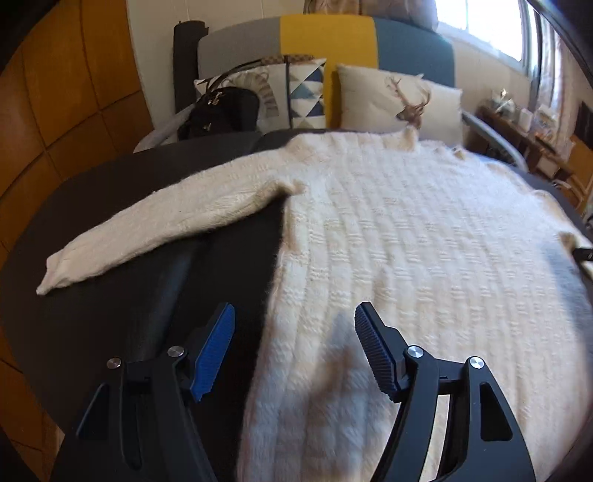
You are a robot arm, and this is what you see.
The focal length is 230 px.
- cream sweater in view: Yes.
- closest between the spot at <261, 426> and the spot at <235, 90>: The spot at <261, 426>.
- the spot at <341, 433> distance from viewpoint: 8.8 cm.
